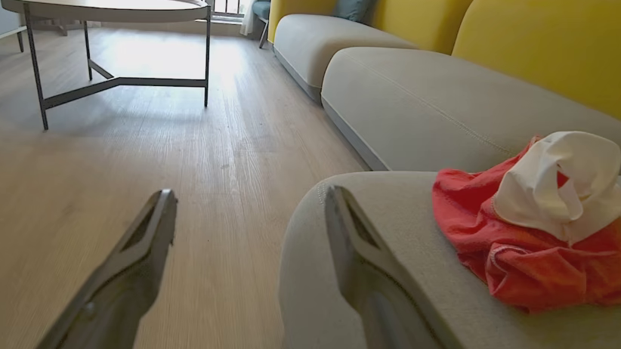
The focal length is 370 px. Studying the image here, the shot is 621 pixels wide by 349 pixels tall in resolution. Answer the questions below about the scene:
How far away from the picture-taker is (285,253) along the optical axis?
0.594 metres

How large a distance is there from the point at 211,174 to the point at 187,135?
1.012ft

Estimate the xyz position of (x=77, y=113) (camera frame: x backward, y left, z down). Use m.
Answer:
(-1.426, 0.981, -0.251)

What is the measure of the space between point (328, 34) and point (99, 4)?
1.063 metres

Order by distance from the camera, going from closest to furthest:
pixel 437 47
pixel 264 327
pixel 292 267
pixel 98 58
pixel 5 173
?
pixel 292 267
pixel 264 327
pixel 5 173
pixel 437 47
pixel 98 58

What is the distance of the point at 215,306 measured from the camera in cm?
74.3

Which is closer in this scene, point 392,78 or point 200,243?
point 200,243

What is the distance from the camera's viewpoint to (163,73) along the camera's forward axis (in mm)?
2029

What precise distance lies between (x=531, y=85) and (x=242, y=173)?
2.929ft

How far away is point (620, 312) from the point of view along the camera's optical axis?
380mm

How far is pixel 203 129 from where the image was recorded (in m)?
1.458

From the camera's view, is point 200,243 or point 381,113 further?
point 381,113

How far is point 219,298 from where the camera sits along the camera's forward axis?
761mm

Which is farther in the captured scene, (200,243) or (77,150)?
(77,150)

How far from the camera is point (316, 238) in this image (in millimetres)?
494

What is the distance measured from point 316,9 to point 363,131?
6.101 feet

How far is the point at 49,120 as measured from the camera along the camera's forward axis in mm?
1341

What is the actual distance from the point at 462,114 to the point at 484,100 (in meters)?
0.133

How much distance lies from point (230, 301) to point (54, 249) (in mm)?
428

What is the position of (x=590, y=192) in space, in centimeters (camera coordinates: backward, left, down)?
(-36.0, -23.7, 1.4)

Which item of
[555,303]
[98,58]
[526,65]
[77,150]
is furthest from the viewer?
[98,58]

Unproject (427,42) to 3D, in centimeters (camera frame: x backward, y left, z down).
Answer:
(-190.8, -56.9, -65.3)

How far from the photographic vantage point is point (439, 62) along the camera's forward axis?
135.5 cm
